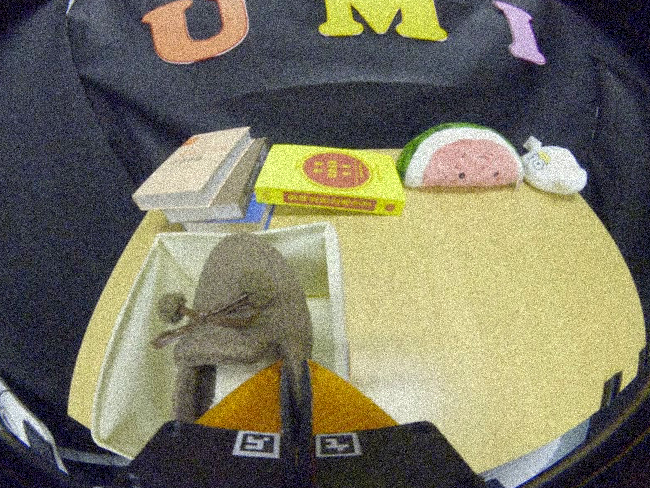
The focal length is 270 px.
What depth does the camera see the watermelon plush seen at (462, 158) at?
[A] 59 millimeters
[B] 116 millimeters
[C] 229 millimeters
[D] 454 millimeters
D
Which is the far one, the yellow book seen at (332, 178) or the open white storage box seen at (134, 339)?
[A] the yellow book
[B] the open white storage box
A
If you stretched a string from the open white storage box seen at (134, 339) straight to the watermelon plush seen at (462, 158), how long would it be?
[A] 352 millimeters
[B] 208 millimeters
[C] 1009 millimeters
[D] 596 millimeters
D
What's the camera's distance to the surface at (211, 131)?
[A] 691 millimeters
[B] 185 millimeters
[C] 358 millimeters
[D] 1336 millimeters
A
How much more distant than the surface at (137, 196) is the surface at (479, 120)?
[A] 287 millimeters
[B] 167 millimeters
A
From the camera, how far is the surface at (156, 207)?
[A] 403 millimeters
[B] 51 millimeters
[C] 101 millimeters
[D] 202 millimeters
A
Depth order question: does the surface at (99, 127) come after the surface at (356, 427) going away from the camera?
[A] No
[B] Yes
B
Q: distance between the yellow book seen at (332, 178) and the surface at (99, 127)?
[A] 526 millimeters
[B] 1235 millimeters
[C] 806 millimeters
C
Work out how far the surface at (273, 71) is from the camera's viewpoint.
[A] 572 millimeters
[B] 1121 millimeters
A
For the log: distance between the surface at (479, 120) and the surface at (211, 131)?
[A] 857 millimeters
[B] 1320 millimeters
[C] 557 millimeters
A
